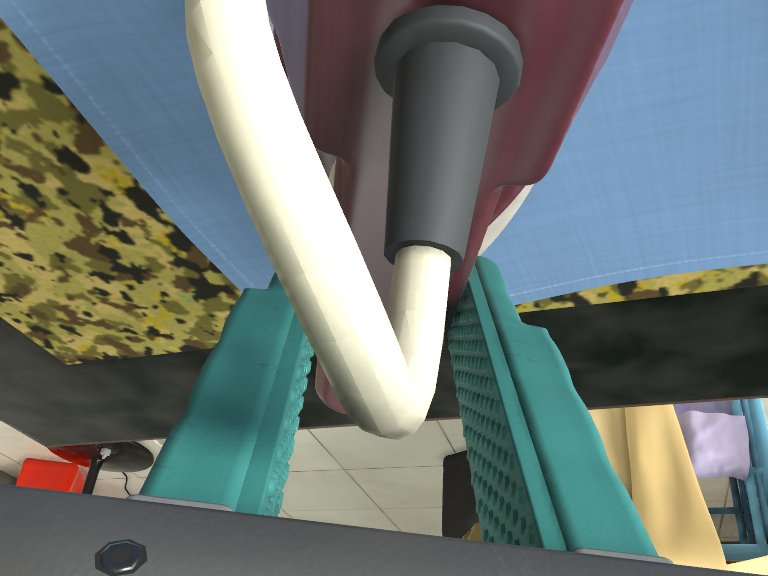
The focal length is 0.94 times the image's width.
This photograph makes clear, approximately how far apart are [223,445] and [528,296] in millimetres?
276

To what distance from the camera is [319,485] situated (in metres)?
2.58

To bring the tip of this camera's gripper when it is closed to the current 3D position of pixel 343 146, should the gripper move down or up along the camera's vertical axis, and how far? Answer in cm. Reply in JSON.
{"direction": "up", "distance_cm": 2.6}

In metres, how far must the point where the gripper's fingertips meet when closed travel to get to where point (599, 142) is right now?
0.12

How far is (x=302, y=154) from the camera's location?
2.64 inches

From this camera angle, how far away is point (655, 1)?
22.7 cm

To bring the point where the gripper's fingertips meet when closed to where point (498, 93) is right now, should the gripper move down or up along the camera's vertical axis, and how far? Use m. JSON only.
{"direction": "up", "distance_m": 0.032}

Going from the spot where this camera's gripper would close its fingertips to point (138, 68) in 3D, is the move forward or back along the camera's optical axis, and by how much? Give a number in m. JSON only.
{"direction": "forward", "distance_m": 0.054}

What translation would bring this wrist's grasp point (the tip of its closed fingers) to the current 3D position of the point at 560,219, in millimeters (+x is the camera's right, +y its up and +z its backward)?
(75, 28, -105)

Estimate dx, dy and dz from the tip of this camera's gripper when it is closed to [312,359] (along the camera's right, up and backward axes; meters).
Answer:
(-0.045, -0.044, -0.230)

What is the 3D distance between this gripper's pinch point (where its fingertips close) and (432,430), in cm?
195.7

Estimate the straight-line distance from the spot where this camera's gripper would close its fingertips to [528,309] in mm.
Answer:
182

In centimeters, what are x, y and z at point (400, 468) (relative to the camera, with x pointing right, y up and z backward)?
(5.4, -59.4, -238.2)

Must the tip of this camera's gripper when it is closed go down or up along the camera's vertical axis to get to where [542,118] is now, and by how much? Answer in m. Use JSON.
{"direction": "up", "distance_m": 0.029}

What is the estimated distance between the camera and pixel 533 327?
0.533 ft

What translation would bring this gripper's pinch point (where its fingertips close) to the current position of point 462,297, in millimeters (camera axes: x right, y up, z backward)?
(19, -4, 20)

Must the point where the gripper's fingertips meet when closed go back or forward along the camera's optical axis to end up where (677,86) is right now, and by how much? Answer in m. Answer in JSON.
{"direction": "forward", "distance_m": 0.044}

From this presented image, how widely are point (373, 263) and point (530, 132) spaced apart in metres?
0.05

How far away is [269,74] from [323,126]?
0.07 m

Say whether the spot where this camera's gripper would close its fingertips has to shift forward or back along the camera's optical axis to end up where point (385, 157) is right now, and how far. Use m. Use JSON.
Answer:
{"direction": "back", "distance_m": 0.067}
